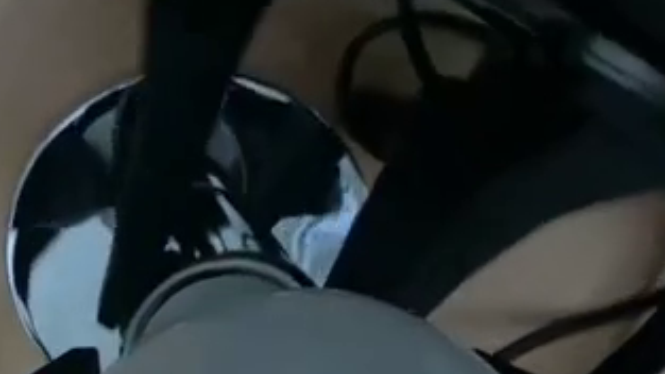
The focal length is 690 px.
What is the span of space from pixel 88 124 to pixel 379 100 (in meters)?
0.08

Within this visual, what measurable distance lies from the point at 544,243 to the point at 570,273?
1.4cm

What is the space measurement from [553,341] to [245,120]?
128mm

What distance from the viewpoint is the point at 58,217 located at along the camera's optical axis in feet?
0.61

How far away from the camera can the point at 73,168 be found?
0.19 meters

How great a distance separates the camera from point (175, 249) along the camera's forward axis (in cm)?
13.4

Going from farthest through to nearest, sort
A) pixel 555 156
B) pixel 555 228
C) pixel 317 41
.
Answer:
pixel 555 228, pixel 317 41, pixel 555 156

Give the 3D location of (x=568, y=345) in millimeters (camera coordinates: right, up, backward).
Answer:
(77, -53, -243)

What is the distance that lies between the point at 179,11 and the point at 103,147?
91 millimetres

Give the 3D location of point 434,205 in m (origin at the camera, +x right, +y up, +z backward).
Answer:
(0.019, -0.004, -0.137)

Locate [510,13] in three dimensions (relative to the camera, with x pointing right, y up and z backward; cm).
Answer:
(2.9, 2.9, -12.7)

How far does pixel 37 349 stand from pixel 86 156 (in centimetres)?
6.2

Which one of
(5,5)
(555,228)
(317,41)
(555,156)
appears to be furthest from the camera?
(555,228)

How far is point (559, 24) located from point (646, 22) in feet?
0.05

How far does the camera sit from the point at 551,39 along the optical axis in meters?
0.13

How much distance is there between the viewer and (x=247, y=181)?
19.3 cm

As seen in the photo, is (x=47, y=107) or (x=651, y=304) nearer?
(x=47, y=107)

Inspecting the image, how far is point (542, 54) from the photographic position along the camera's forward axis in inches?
5.05

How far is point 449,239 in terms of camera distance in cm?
13.3

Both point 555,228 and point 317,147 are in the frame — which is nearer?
point 317,147

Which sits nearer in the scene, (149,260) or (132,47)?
(149,260)

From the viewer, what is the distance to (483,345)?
0.768 ft

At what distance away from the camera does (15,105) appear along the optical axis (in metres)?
0.18
